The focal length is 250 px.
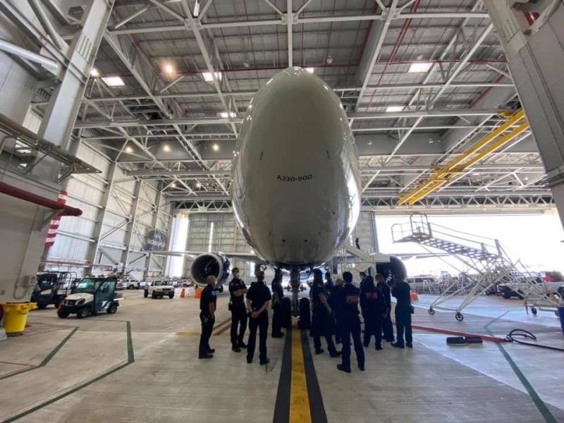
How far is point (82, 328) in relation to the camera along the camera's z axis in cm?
646

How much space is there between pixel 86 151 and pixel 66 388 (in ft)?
78.7

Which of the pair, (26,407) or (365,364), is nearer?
(26,407)

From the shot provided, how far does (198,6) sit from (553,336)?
14.5m

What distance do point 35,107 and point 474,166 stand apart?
107ft

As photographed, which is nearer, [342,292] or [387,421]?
[387,421]

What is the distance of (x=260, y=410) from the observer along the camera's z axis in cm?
243

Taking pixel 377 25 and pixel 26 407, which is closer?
pixel 26 407

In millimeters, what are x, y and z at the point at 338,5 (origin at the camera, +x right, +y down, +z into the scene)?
(2248, -8272, 10102)

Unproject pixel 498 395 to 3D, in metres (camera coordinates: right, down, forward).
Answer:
(2.46, 2.09, 2.86)

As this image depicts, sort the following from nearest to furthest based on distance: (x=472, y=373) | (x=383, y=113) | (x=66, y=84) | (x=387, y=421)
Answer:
(x=387, y=421)
(x=472, y=373)
(x=66, y=84)
(x=383, y=113)

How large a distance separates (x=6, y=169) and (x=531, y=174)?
3850cm

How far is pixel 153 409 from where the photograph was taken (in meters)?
2.45

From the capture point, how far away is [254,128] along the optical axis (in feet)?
9.68

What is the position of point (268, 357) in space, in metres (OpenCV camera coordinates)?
(-0.22, 2.46, 4.26)

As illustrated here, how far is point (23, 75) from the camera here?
652 centimetres

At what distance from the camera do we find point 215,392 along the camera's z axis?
9.30 ft

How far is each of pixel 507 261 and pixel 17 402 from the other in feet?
40.0

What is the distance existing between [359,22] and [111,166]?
24.0 metres

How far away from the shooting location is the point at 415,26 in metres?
10.7

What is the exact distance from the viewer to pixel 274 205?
316 cm

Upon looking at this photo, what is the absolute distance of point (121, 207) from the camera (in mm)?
25469

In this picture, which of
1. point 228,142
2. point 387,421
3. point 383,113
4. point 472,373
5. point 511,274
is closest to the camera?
point 387,421
